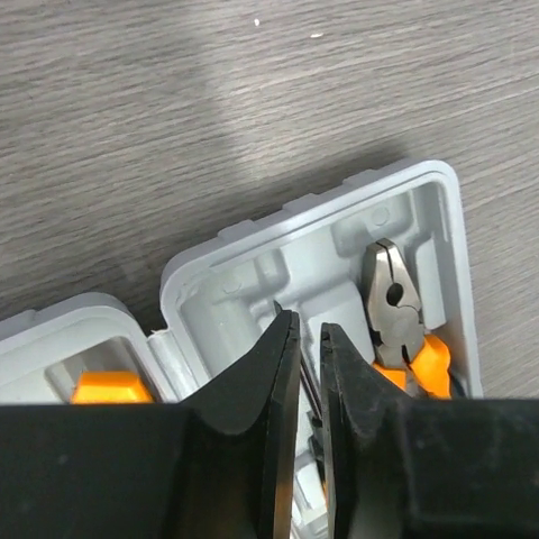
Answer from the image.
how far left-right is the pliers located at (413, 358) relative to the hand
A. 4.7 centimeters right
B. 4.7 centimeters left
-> A. 4.7 centimeters right
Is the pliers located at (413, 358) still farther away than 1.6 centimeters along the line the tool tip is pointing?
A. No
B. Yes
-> B. Yes
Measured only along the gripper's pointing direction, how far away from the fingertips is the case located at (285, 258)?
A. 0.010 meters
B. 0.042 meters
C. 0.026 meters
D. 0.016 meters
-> B. 0.042 meters
